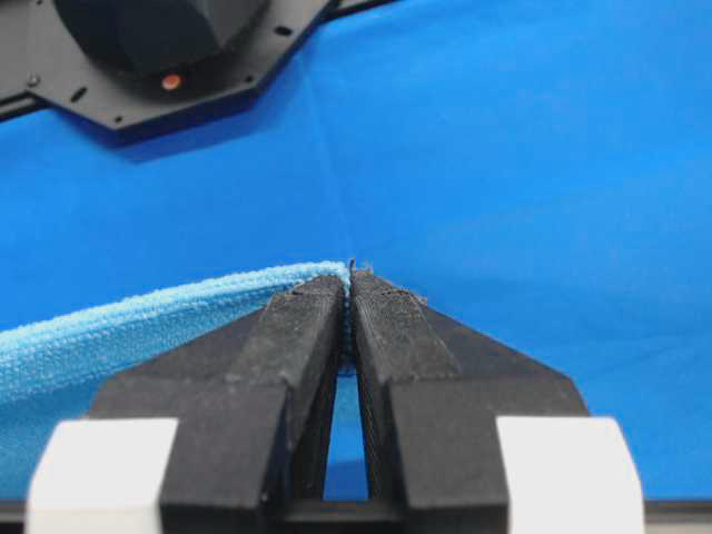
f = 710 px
Question: How far from the camera would you say point (478, 414) is?
A) 3 inches
B) 6 inches
C) 2 inches
D) 1 inch
Answer: A

Question: what's the real distance point (478, 414) to point (454, 138)
A) 11 inches
B) 5 inches
C) 3 inches
D) 1 inch
Answer: A

Question: Tell me the distance from the viewpoint to point (480, 250).
A) 28 inches
B) 18 inches
C) 12 inches
Answer: C

